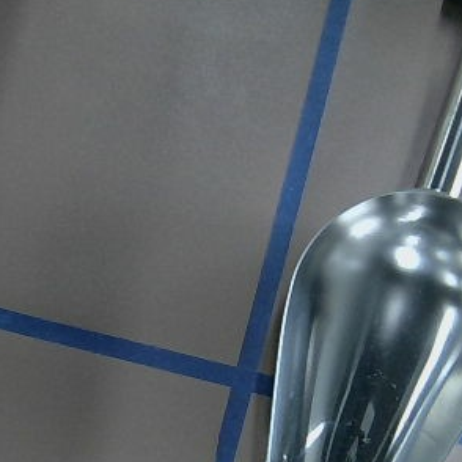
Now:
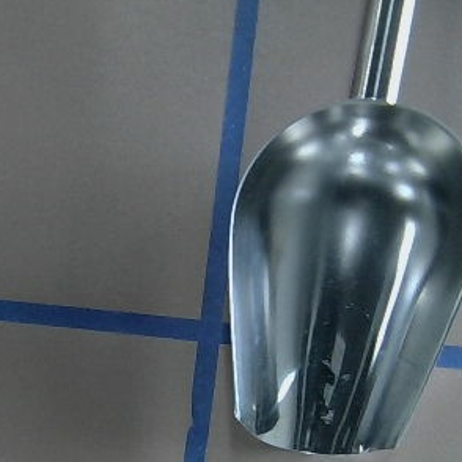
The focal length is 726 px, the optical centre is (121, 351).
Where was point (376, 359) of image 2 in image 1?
[401, 429]
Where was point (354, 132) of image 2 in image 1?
[412, 217]
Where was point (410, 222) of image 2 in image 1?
[451, 309]
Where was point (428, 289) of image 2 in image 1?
[458, 373]
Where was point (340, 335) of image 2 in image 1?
[371, 402]
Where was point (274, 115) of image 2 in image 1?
[332, 184]
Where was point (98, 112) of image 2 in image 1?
[165, 154]
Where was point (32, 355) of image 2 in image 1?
[67, 378]
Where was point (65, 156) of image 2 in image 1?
[127, 191]
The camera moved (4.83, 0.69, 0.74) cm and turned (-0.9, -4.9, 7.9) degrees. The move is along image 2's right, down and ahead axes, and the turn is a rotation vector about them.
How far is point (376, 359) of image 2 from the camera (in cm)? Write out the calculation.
Same point in image 1: (401, 429)
Lens distortion: small
With the camera's turn undone = (401, 429) rotated by (0.9, 4.9, -7.9) degrees = (482, 375)
Shift in x = 482 - 376 = 106 px
Pixels from centre = 482 - 121 = 361 px
Depth = (focal length * move right - pixels from centre * move ahead) / shift = (726 * 4.83 - 361 * 0.74) / 106 = (3506.58 - 267.14) / 106 = 3239.44 / 106 = 30.6 cm
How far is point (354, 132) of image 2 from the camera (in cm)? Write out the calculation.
Same point in image 1: (412, 217)
Lens distortion: small
With the camera's turn undone = (412, 217) rotated by (0.9, 4.9, -7.9) degrees = (465, 155)
Shift in x = 465 - 354 = 111 px
Pixels from centre = 465 - 121 = 344 px
Depth = (focal length * move right - pixels from centre * move ahead) / shift = (726 * 4.83 - 344 * 0.74) / 111 = (3506.58 - 254.56) / 111 = 3252.02 / 111 = 29.3 cm
